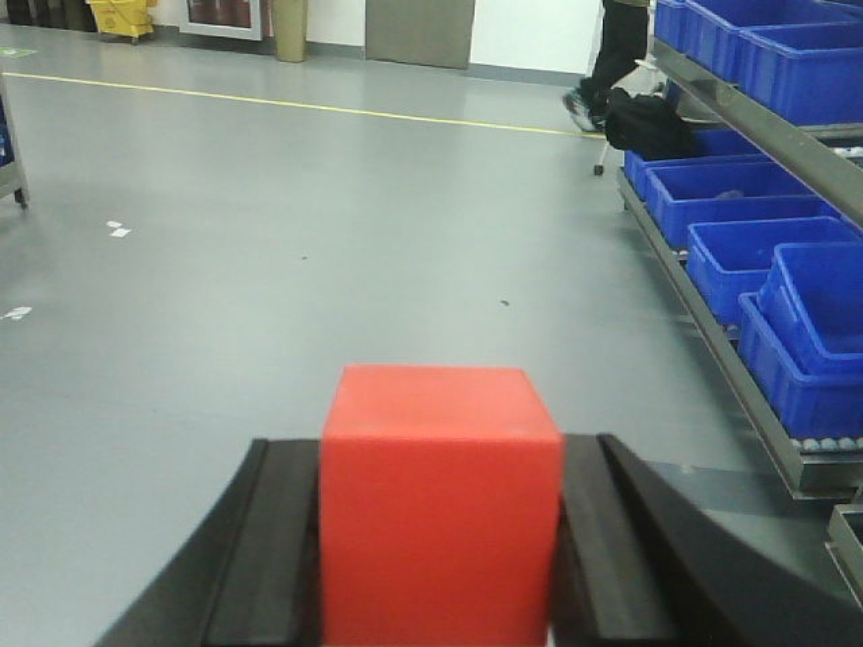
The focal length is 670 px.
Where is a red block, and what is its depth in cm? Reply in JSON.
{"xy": [441, 458], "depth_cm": 8.9}
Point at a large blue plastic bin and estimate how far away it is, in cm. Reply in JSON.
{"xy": [723, 270], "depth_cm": 176.3}
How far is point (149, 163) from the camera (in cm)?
301.4
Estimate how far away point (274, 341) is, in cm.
184.4
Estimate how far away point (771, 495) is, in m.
1.471
